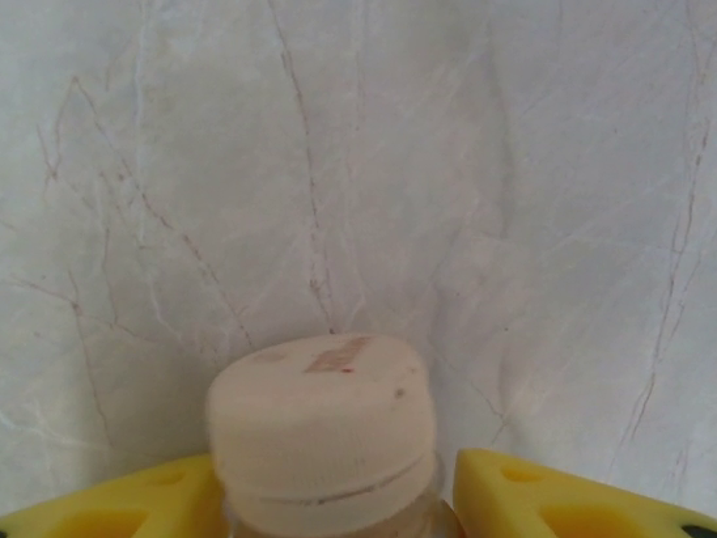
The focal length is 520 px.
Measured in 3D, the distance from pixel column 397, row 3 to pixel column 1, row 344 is 8.1 cm.
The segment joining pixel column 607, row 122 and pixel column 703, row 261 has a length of 4.5 cm.
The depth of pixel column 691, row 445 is 13.5 cm.
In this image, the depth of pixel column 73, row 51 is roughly 7.0 cm.
